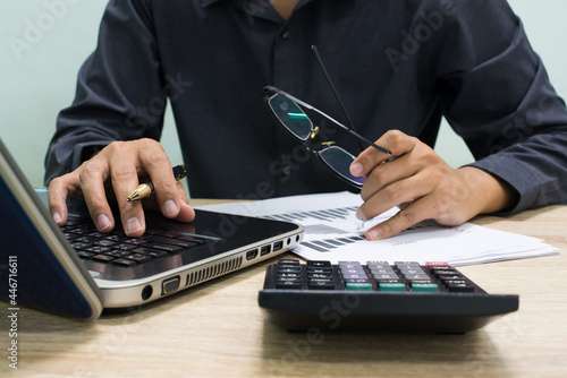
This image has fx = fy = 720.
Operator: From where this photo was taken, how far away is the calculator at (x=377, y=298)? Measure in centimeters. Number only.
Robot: 38.6
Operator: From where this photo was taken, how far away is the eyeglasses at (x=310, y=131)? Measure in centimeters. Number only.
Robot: 64.5
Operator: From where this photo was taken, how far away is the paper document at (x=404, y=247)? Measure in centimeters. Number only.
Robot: 56.6
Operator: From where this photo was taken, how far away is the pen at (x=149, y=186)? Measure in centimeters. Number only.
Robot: 55.6
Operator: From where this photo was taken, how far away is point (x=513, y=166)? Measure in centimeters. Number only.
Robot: 73.4
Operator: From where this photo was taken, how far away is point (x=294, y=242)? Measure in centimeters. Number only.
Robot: 54.5
